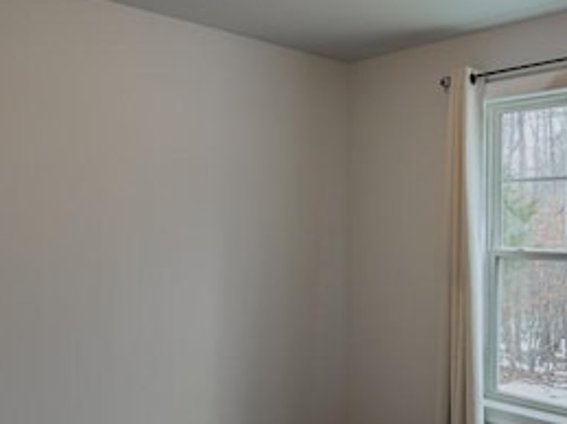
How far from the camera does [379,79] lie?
12.4 feet

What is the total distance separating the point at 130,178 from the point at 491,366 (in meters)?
2.01

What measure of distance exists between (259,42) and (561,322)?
7.06 feet

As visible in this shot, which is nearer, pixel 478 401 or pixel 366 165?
pixel 478 401

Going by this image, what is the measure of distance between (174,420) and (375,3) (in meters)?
2.19

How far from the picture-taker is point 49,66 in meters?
2.86

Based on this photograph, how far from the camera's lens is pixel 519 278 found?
3.12 m

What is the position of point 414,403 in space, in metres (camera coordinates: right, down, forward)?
(0.75, 1.08, 3.52)

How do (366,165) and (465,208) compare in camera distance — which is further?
(366,165)

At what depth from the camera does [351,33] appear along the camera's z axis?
3377mm

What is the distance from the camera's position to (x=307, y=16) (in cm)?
312

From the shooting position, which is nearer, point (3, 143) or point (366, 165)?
point (3, 143)

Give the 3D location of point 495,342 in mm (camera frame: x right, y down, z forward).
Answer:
(1105, 673, 3194)

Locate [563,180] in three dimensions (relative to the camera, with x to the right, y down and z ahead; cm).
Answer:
(135, -15, 294)

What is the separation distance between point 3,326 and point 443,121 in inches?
90.1

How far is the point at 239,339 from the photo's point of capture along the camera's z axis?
3475mm

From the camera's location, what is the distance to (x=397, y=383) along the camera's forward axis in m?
3.62

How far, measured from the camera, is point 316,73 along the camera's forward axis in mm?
3835

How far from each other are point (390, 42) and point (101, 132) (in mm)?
1591

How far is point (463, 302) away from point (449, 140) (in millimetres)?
832

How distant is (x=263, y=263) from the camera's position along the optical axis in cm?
359
